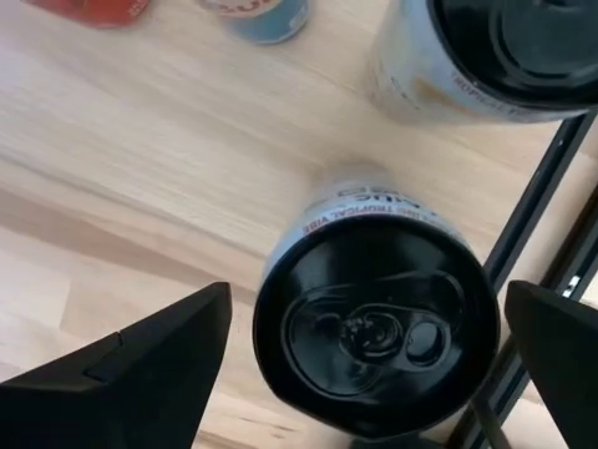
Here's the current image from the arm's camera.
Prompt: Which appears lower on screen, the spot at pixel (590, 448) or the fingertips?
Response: the spot at pixel (590, 448)

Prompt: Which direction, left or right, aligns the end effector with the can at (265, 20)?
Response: left

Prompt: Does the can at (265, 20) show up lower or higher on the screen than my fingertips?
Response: higher

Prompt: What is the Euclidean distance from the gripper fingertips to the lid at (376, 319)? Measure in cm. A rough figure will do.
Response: 1

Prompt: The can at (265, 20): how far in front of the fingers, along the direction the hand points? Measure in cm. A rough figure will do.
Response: 9

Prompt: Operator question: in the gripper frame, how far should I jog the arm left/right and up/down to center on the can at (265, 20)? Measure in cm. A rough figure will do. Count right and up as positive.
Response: (-4, 8)

